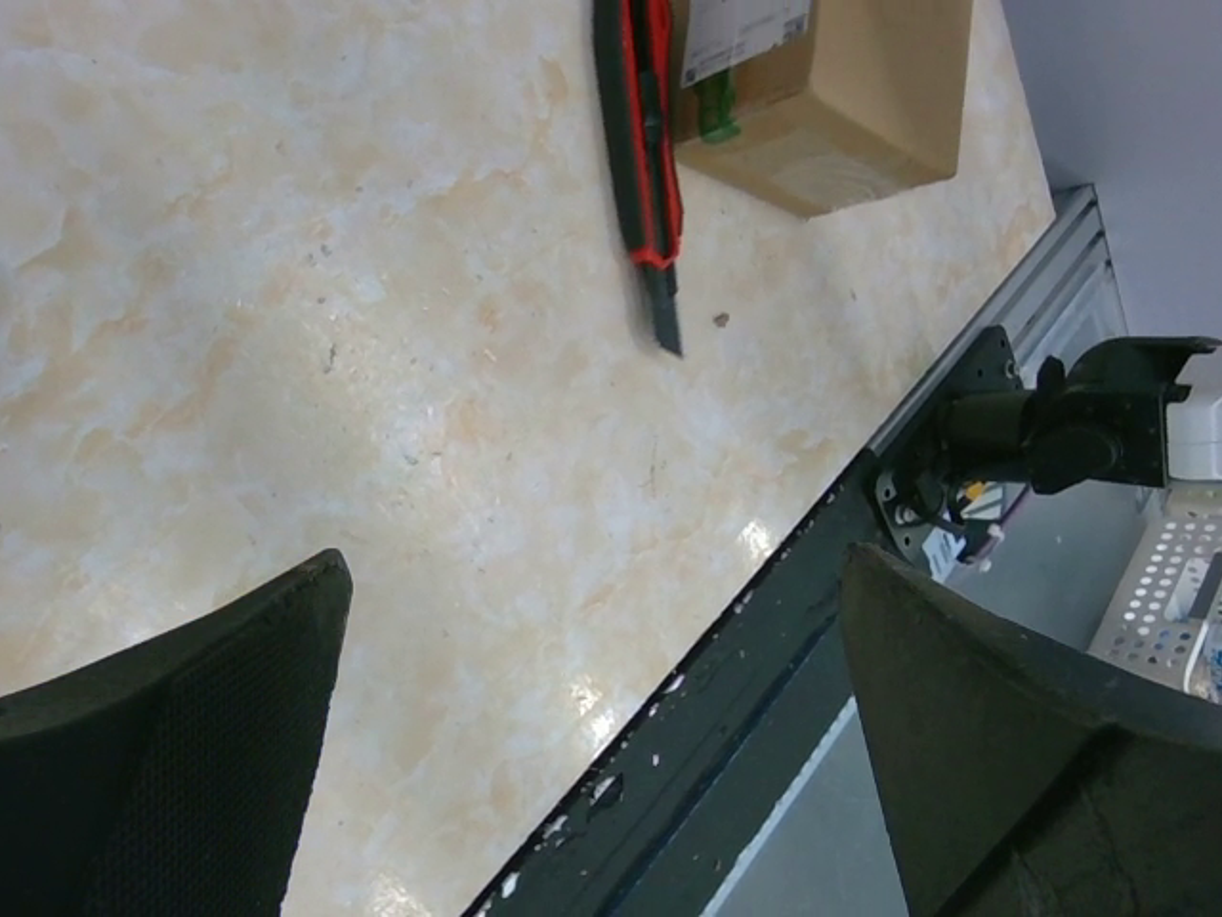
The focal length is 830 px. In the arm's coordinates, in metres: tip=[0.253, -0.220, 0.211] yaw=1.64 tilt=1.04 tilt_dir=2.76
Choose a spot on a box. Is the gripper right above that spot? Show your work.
Box: at (823, 81)
Going straight down, the gripper lands at: (283, 518)
Offset right in the picture: about 0.189 m
Offset up in the picture: about 0.181 m
Picture right, in the arm's axes = (cos(yaw), sin(yaw)) = (cos(1.64), sin(1.64)) = (-0.069, 0.998)
Picture up, in the arm's axes = (-sin(yaw), cos(yaw)) = (-0.998, -0.069)
Move = offset right * picture right + offset up * picture up = 0.189 * (-0.069, 0.998) + 0.181 * (-0.998, -0.069) = (-0.194, 0.176) m
Target = tip + move = (0.253, -0.220) + (-0.194, 0.176) = (0.059, -0.044) m
Length of the move = sqrt((-0.194)^2 + 0.176^2) = 0.262 m
Lined up (within 0.02 m)? 0.262 >= 0.02, so no
